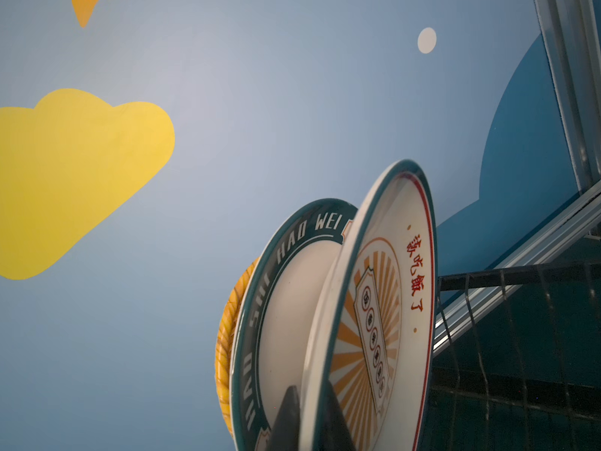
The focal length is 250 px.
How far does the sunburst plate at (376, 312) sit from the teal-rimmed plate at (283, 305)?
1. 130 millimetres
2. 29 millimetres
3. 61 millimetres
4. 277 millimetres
3
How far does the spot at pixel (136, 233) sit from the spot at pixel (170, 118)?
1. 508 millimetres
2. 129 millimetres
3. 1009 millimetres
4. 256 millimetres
2
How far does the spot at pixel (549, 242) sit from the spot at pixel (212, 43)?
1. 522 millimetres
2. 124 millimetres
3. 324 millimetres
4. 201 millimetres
1
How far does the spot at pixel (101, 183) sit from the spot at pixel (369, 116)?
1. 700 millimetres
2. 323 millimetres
2
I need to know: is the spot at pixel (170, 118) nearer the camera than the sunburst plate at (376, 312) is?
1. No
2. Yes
1
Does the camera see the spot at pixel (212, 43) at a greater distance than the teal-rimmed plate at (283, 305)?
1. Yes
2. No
1
